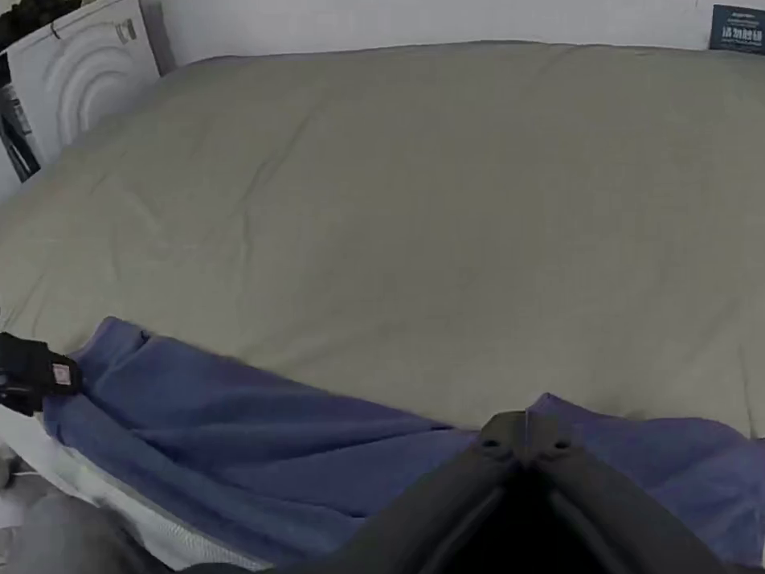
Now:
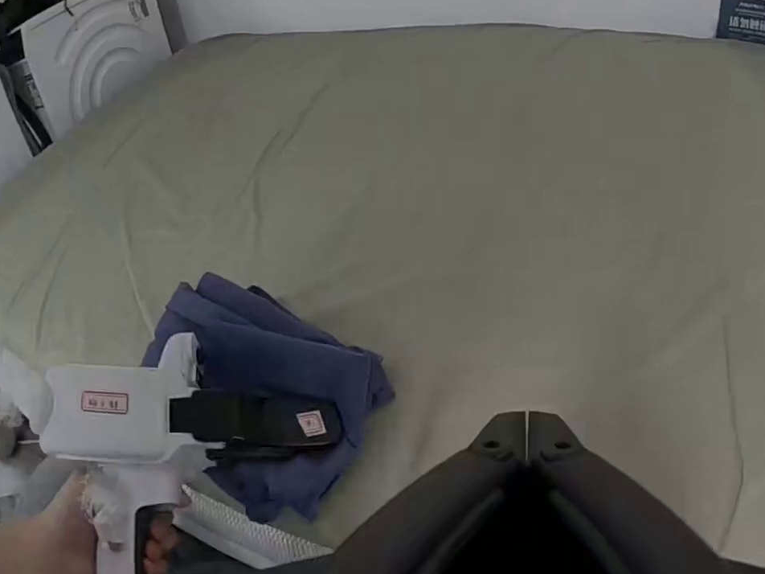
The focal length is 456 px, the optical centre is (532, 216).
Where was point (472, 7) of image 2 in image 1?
[462, 25]
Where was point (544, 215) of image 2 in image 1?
[545, 237]
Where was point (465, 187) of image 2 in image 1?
[462, 210]
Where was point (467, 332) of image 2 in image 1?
[470, 363]
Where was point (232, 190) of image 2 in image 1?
[221, 217]
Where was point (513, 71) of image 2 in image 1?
[506, 89]
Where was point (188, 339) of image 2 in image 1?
moved
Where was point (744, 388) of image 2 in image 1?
[762, 410]
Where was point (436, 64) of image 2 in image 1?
[428, 84]
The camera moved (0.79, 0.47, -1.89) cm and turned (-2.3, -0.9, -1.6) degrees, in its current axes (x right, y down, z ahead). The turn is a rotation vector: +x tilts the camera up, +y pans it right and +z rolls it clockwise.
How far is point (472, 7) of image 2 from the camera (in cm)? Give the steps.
In image 1: (462, 25)
Lens distortion: too large to triangulate
Estimated depth ≈ 117.9 cm
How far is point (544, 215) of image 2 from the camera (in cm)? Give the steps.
In image 1: (545, 237)
Lens distortion: small
Corrected for the turn = (545, 237) rotated by (2.3, 0.9, 1.6) degrees = (552, 219)
Shift in x = 552 - 544 = 8 px, too small to triangulate
Estimated depth ≈ 51.0 cm
